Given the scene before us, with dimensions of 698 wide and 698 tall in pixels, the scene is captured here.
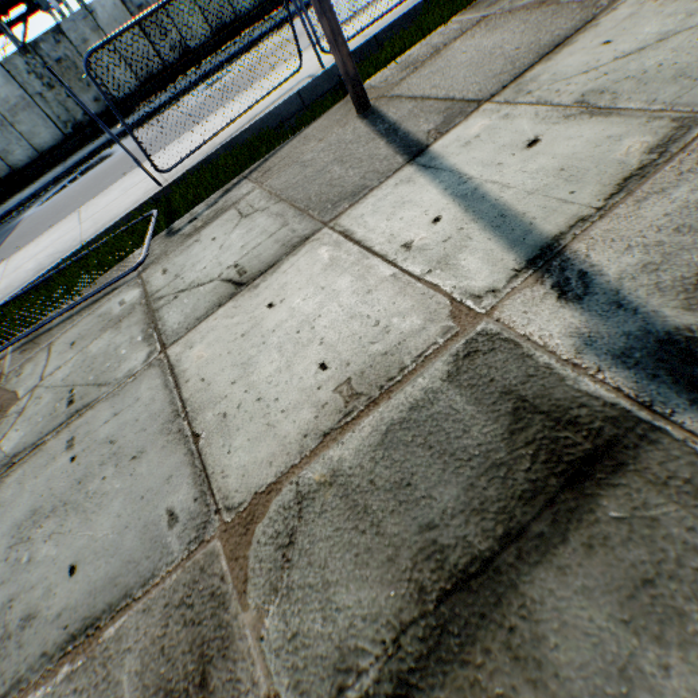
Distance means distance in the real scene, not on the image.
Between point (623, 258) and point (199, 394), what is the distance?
2877 millimetres

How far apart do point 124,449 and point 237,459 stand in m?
1.13

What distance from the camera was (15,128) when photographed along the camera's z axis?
16343 millimetres

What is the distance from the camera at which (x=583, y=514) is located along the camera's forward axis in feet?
5.45

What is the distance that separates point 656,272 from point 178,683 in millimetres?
3002

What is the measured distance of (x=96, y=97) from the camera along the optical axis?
55.9 ft

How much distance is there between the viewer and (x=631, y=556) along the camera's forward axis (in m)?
1.52

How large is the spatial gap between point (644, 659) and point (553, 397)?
994 mm

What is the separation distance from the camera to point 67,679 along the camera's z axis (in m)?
2.17

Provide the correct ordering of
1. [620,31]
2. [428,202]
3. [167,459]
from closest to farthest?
[167,459] → [428,202] → [620,31]

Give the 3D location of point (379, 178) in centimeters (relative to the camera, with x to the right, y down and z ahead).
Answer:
(30, -169, 421)

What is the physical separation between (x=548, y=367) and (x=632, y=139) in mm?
1994

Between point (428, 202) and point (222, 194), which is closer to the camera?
point (428, 202)

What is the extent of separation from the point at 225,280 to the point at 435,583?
3.38m

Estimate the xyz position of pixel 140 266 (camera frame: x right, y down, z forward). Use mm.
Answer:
(-2692, -1066, 5537)

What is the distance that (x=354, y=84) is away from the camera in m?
5.38

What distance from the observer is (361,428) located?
2.38 meters

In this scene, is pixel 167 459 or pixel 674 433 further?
pixel 167 459

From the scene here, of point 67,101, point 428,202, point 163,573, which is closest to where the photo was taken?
point 163,573

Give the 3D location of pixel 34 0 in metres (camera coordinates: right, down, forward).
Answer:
(-18.22, -20.19, 24.63)

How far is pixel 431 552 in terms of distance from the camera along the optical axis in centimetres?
181

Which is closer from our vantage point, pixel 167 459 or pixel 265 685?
pixel 265 685

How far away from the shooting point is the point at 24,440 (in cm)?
393
